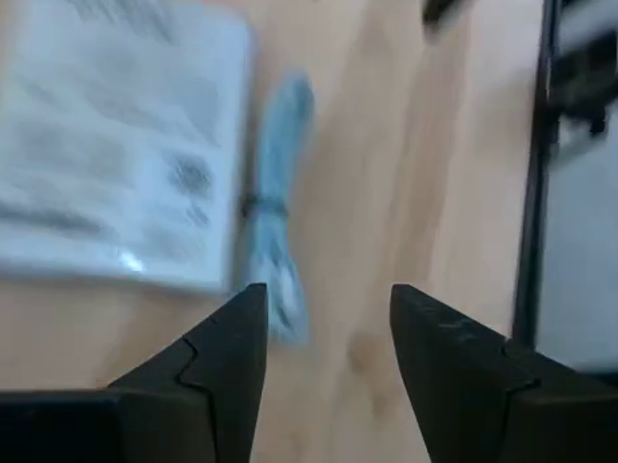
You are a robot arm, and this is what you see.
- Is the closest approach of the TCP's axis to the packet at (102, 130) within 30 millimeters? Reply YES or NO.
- NO.
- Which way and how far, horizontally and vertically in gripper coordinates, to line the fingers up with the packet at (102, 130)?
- Left: 75 millimeters, up: 36 millimeters.
